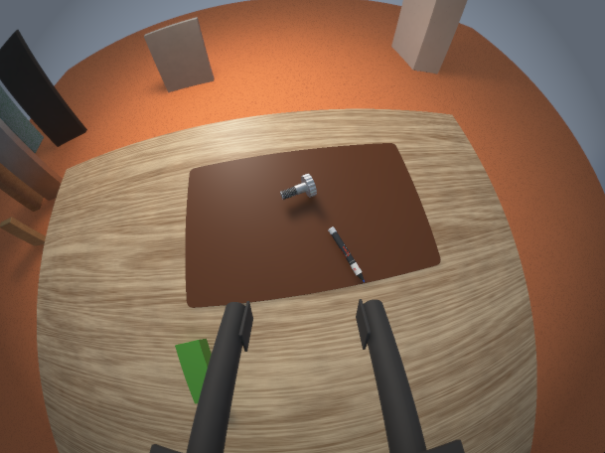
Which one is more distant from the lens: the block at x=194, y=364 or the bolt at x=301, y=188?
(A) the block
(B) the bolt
(B) the bolt
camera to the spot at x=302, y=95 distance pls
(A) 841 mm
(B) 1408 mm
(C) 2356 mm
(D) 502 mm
(B) 1408 mm
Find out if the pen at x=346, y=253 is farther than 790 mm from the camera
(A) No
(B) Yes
(A) No
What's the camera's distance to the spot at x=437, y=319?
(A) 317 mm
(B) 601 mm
(A) 317 mm
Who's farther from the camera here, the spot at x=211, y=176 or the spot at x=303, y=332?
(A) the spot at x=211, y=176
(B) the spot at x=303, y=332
(A) the spot at x=211, y=176
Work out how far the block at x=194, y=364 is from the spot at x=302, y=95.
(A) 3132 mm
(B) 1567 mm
(B) 1567 mm
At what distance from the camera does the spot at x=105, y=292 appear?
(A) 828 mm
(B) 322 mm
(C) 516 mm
(B) 322 mm
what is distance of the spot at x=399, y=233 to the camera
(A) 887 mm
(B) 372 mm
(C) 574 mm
(B) 372 mm
